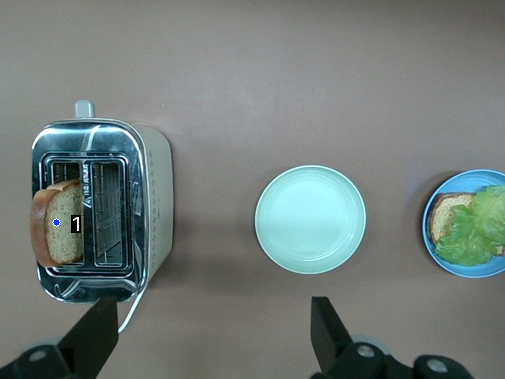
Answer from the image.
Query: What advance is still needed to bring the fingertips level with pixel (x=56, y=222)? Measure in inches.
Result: Moving straight along its axis, the tool tip reaches the level of pixel (x=56, y=222) after 9.3 inches.
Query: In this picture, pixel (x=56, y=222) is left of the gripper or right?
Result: To bring the tool in line with pixel (x=56, y=222), nudge it left.
